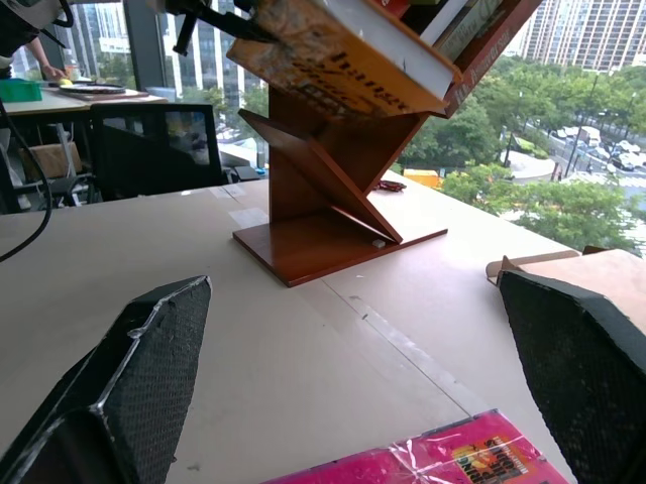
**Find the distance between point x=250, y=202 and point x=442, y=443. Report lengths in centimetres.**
About 51.9 centimetres apart.

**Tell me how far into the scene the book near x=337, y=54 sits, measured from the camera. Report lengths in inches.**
Looks like 12.4 inches.

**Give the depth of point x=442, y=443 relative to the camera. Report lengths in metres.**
It's about 0.252 metres away.

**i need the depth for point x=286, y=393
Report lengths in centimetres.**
31.4 centimetres from the camera.

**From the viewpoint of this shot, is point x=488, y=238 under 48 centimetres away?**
no

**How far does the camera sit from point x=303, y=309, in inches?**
Roughly 16.3 inches.

